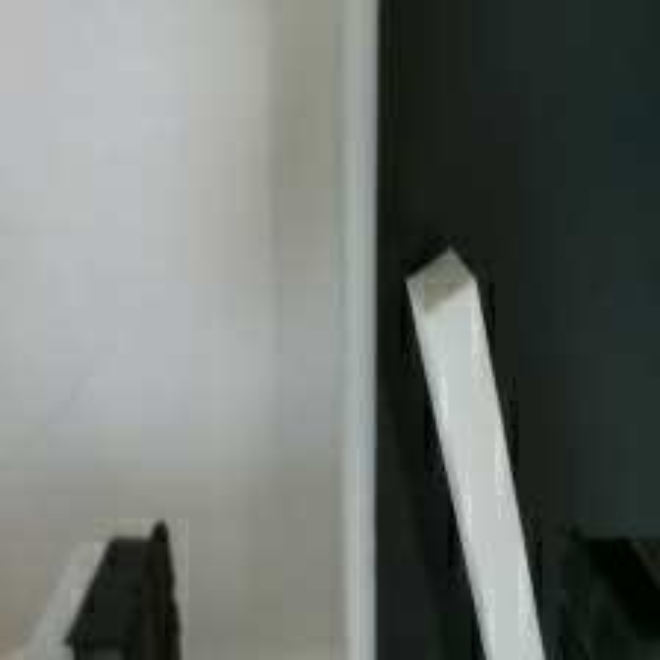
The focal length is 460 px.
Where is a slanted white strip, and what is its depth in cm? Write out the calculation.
Pixel: (446, 293)
Edges: (447, 464), (504, 453)
Size in pixels = sqrt((504 - 447)^2 + (464 - 453)^2) = 58 px
Real size ≈ 2.3 cm
Distance from the camera = focal length * real size / size in pixels = 460 * 2.3 / 58 = 18.2 cm
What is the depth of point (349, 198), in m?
0.19
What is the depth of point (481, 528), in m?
0.19
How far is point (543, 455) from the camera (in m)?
0.22
